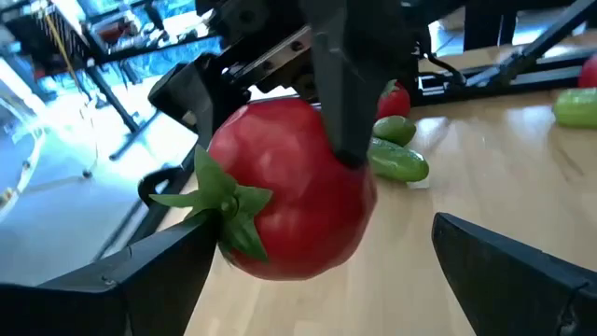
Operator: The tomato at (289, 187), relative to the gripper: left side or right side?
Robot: left
